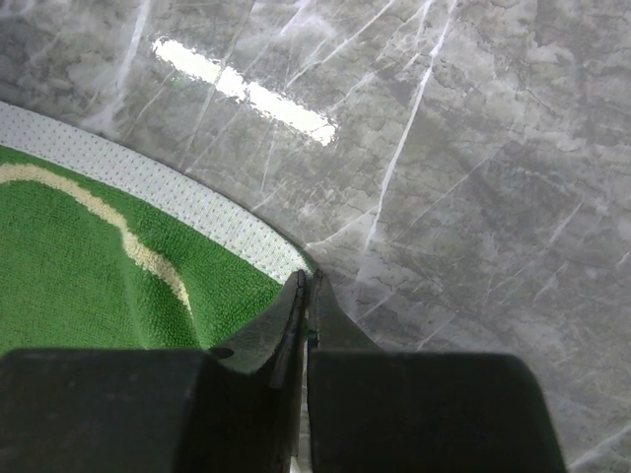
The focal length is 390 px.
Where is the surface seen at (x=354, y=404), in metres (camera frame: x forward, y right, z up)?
(0.031, 0.003, -0.014)

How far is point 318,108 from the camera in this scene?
14.2 centimetres

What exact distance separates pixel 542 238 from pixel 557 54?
0.207 feet

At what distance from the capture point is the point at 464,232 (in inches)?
5.63

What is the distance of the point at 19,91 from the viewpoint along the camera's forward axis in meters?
0.156

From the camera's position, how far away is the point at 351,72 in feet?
0.454

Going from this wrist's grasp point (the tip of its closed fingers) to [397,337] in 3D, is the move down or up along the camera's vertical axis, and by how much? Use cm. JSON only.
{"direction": "down", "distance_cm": 2.2}

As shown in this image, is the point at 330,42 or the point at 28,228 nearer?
the point at 330,42

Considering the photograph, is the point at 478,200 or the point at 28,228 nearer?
the point at 478,200

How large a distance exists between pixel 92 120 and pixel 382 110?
4.53 inches

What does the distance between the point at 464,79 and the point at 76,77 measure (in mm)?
148

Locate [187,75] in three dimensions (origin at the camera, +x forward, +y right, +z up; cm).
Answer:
(14.6, -5.1, 6.0)

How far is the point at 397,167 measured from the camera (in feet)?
0.466

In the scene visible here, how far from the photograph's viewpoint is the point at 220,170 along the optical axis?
0.151 m

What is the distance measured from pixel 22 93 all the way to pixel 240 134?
0.094 metres

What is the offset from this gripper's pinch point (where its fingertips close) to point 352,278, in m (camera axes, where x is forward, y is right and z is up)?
(0.003, 0.017, 0.001)

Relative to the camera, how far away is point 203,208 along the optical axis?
15.4 centimetres

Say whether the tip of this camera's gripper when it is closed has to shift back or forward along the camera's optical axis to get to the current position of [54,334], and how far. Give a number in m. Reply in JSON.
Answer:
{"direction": "forward", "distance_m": 0.022}

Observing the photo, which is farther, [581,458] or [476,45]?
[581,458]

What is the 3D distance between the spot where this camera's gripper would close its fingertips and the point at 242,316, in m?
0.032

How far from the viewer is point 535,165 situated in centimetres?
13.6

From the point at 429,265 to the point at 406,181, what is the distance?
0.108ft

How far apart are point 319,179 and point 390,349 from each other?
0.075m

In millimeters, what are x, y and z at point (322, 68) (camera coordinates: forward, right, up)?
(139, 0, 60)

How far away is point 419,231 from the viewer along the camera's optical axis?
0.145m
